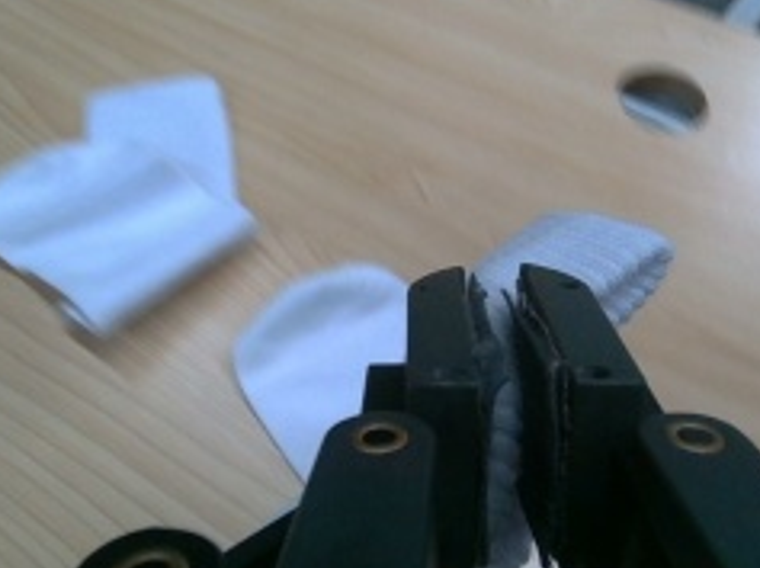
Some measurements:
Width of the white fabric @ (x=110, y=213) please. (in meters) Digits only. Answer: 0.117
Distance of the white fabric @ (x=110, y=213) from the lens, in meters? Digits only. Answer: 0.323
